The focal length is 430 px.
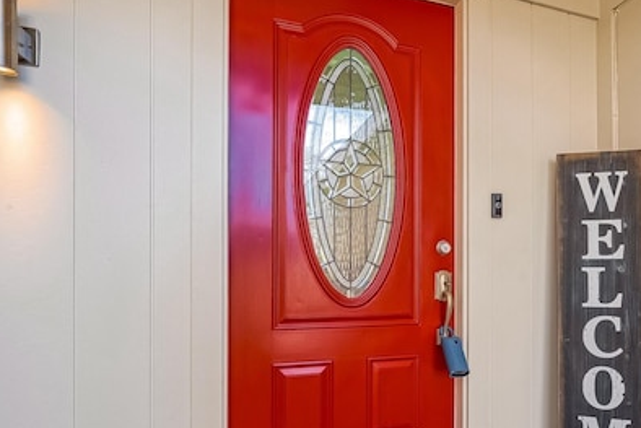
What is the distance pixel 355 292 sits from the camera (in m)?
1.57

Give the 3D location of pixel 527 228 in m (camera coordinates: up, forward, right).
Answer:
(-0.06, 1.66, 0.86)

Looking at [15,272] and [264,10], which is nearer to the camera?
[15,272]

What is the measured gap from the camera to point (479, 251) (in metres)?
1.59

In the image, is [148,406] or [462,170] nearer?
[148,406]

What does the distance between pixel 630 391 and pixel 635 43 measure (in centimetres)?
137

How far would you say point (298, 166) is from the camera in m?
1.58

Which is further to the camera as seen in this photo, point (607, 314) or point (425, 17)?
point (425, 17)

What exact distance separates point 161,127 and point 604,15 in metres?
1.83

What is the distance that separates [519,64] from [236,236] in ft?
4.28

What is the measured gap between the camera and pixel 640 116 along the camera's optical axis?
1581 mm

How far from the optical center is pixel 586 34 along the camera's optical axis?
5.91 feet

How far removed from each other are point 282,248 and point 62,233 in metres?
0.63

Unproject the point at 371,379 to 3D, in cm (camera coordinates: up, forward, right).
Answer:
(-63, 155, 20)

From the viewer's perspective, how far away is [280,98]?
1.59 m

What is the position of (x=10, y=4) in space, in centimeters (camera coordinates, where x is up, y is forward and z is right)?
(54, 135, -80)

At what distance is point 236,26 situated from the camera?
1580 mm

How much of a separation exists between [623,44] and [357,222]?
1.33 meters

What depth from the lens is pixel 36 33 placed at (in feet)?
4.66

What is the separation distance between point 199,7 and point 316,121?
1.60 ft

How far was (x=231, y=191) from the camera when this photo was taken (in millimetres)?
1526
